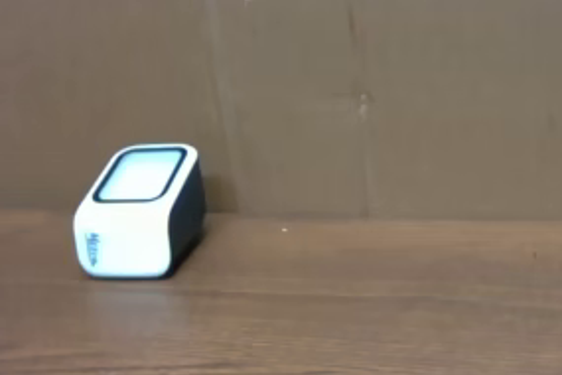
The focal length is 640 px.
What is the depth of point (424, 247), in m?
0.58
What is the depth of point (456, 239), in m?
0.60
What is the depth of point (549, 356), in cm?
42.4
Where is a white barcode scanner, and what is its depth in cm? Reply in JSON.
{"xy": [139, 212], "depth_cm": 55.1}
